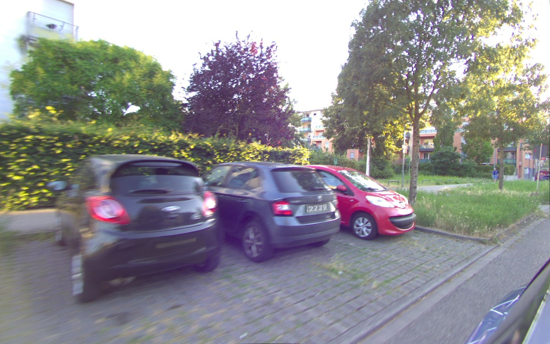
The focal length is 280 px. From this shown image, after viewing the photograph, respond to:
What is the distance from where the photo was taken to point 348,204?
6.18 m

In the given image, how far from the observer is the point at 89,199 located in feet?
9.71

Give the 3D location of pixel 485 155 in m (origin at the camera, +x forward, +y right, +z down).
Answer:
(45.07, 34.04, -2.05)

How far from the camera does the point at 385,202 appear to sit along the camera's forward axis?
5.89m

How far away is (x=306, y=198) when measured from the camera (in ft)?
13.7

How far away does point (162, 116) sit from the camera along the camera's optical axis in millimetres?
12379

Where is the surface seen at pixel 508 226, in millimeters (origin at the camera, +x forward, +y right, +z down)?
(7150, 5974, 1386)

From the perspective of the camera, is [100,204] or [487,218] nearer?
[100,204]

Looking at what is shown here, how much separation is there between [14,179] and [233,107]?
9.06 metres

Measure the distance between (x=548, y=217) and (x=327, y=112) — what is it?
1581 cm

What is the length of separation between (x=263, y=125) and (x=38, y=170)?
8.68 meters

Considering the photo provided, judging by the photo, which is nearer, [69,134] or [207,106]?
[69,134]

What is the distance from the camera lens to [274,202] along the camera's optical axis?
4.17 metres

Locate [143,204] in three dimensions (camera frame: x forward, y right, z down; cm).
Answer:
(291, -131, 35)

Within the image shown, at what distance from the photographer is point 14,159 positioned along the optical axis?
21.9 feet

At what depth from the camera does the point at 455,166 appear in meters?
45.6

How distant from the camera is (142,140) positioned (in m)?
8.64

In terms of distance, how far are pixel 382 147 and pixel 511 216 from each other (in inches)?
585

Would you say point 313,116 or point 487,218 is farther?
point 313,116

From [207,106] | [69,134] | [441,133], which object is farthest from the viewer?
[441,133]

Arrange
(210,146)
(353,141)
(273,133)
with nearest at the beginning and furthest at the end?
(210,146) < (273,133) < (353,141)

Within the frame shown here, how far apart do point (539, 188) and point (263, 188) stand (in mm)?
21187

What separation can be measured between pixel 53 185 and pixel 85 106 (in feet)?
25.8
